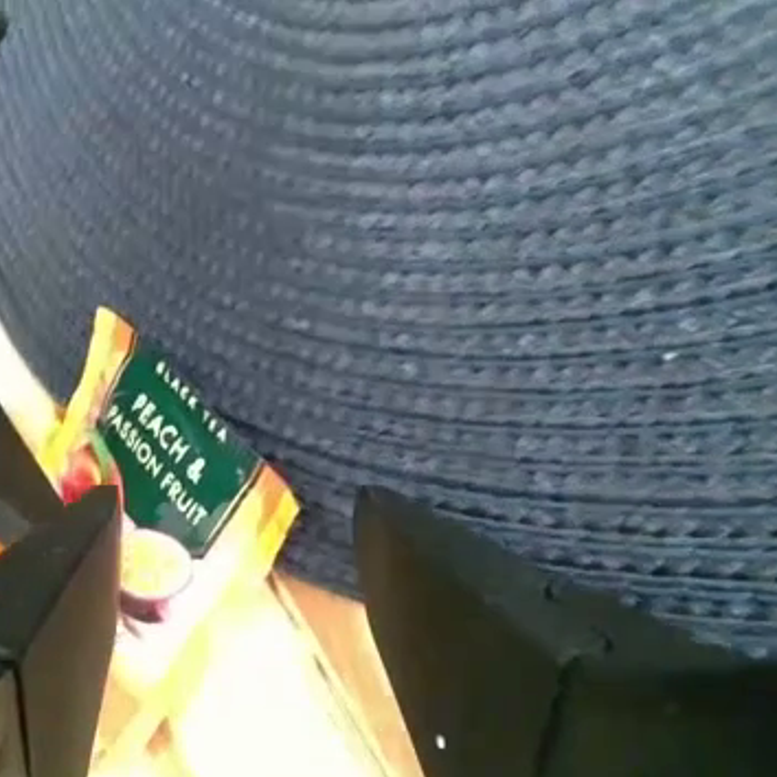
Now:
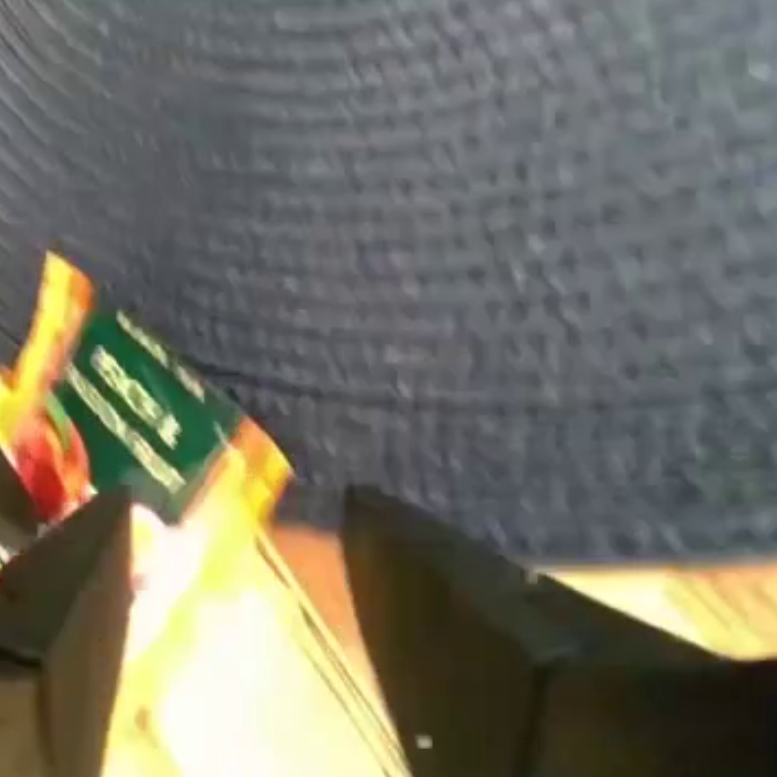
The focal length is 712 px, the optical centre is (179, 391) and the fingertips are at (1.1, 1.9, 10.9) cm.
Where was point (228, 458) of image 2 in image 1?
[246, 498]
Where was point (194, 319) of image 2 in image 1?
[222, 375]
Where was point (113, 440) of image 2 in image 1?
[146, 475]
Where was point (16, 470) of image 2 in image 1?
[60, 498]
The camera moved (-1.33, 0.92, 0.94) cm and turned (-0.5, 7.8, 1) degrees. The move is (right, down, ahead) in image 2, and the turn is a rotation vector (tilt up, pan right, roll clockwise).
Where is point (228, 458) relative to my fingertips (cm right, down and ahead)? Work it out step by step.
Same point in image 1: (246, 498)
Lens distortion: small
Corrected for the turn = (246, 498) rotated by (0.5, -7.8, -1) degrees = (151, 491)
Parallax in x = 151 - 228 = -77 px
Pixels from centre = 151 - 179 = -28 px
Depth = (focal length * move right - pixels from centre * move ahead) / parallax = (712 * (-1.33) - (-28) * 0.94) / (-77) = (-946.96 - (-26.32)) / (-77) = -920.64 / (-77) = 12.0 cm
Right of the camera = (x - centre x) * depth / focal length = (228 - 179) * 12.0 / 712 = 0.8 cm
Down from the camera = (y - centre y) * depth / focal length = (458 - 391) * 12.0 / 712 = 1.1 cm
Offset = (right, down, depth) - fingertips = (0.8, 1.1, 12.0) - (1.1, 1.9, 10.9) = (-0.3, -0.8, 1.1) cm
If I closed now, would that point be between the fingertips? maybe
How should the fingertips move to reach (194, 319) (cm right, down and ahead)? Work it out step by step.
Same point in image 1: (222, 375)
Lens distortion: small
Corrected for the turn = (222, 375) rotated by (0.5, -7.8, -1) degrees = (125, 369)
Parallax in x = 125 - 194 = -69 px
Pixels from centre = 125 - 179 = -54 px
Depth = (focal length * move right - pixels from centre * move ahead) / parallax = (712 * (-1.33) - (-54) * 0.94) / (-69) = (-946.96 - (-50.76)) / (-69) = -896.2 / (-69) = 13.0 cm
Right of the camera = (x - centre x) * depth / focal length = (194 - 179) * 13.0 / 712 = 0.3 cm
Down from the camera = (y - centre y) * depth / focal length = (319 - 391) * 13.0 / 712 = -1.3 cm
Offset = (right, down, depth) - fingertips = (0.3, -1.3, 13.0) - (1.1, 1.9, 10.9) = (-0.8, -3.2, 2.1) cm
If I closed now, would that point be between the fingertips? no
